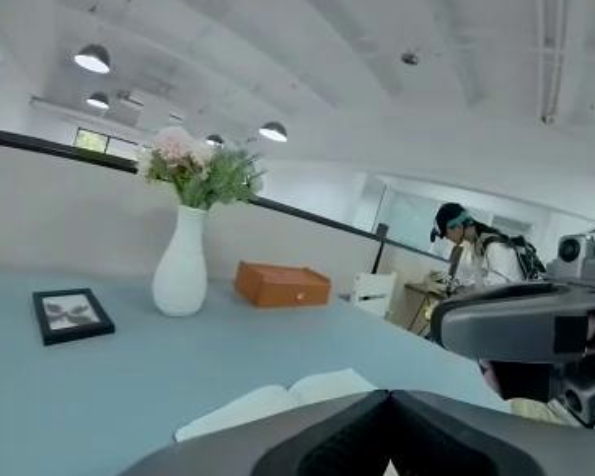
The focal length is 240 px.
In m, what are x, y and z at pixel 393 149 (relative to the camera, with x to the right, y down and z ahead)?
(1.490, -1.512, 3.777)

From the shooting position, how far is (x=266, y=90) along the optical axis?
4.761 m

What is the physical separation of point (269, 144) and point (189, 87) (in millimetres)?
2110

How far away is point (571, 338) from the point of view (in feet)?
0.197

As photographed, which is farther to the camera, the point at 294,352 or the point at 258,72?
the point at 258,72

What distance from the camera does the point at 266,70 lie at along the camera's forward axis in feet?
13.858

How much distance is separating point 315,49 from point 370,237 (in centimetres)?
366.9

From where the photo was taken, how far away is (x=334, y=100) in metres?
4.538

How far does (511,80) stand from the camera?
2.111 metres

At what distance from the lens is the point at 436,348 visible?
554 millimetres

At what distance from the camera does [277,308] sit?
0.628 meters

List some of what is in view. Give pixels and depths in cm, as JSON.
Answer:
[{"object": "book", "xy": [284, 401], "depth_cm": 28.1}]

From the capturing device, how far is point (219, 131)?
5632mm

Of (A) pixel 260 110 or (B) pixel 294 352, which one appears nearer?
(B) pixel 294 352

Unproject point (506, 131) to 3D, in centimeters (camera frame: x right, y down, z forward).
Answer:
(276.1, -166.6, 254.9)

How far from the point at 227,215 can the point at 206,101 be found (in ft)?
18.370

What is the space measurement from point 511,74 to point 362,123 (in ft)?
8.469
